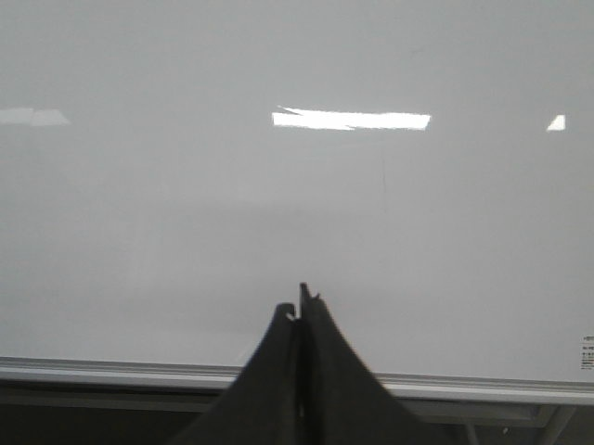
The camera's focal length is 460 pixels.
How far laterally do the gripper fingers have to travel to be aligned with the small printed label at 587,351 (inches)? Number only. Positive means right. 9.3
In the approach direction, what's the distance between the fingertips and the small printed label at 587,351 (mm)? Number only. 216
